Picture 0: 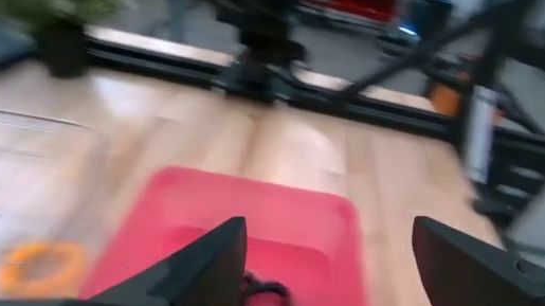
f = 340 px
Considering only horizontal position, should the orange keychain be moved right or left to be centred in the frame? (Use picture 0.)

right

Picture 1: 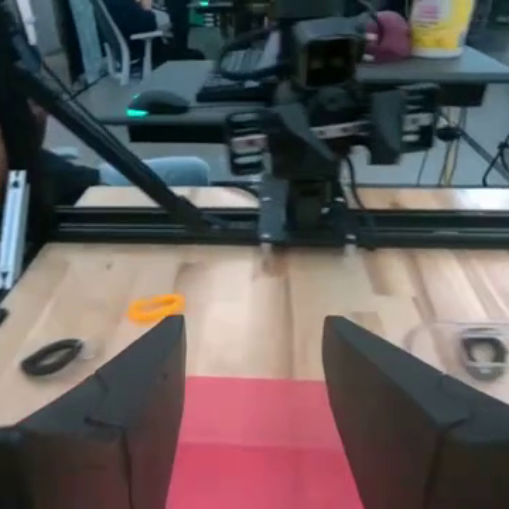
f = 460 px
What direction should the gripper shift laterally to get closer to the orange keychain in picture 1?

left

